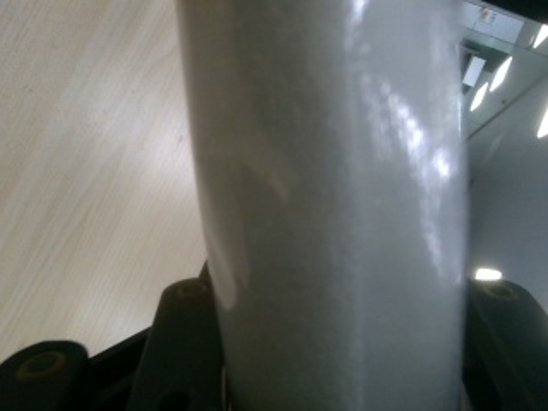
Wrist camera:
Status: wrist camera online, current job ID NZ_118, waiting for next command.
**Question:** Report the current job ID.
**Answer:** The current job ID is NZ_118.

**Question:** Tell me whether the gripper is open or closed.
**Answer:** The gripper looks open, with its black parts apart on either side of the grey object.

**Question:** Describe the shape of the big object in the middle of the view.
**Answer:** It looks like a long, rounded column, roughly cylindrical.

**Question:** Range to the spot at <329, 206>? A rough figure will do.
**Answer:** ~6 cm

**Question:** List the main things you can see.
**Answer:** Shiny grey object, wood-grain surface, black gripper parts, ceiling lights

